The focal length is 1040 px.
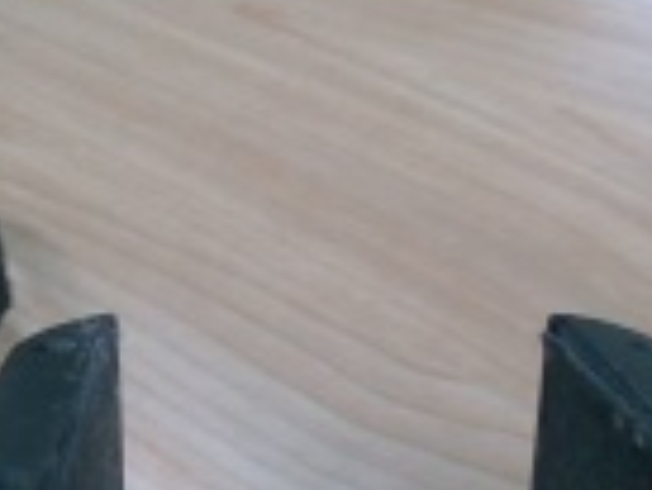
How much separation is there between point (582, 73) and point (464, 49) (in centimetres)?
3.5

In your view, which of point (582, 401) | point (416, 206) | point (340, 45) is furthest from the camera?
point (340, 45)

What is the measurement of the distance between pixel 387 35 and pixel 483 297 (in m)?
0.12

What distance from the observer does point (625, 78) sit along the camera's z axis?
11.40 inches

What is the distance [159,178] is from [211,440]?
0.299 ft

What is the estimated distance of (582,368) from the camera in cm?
9.2

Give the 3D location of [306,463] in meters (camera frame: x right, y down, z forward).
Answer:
(-0.004, 0.042, 0.197)

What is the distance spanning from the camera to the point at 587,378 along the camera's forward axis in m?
0.09

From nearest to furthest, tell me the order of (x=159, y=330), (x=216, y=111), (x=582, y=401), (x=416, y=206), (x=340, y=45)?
(x=582, y=401) < (x=159, y=330) < (x=416, y=206) < (x=216, y=111) < (x=340, y=45)

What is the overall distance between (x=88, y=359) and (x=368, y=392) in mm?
124

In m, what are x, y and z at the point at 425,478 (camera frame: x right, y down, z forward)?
(0.019, 0.044, 0.193)

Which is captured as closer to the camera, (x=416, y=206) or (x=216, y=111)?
(x=416, y=206)

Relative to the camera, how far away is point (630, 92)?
0.28 metres

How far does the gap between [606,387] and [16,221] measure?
0.672 feet

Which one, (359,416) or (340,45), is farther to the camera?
(340,45)

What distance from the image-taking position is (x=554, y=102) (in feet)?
0.93

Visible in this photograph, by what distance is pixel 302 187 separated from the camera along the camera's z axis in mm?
264

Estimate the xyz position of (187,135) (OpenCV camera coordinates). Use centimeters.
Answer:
(-3.8, -3.0, 28.7)

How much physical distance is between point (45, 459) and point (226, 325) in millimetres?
156

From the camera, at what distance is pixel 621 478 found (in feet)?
0.28

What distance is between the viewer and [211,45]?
0.32 meters

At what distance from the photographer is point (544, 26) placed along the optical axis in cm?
31.4

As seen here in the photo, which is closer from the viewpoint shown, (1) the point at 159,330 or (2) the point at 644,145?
(1) the point at 159,330
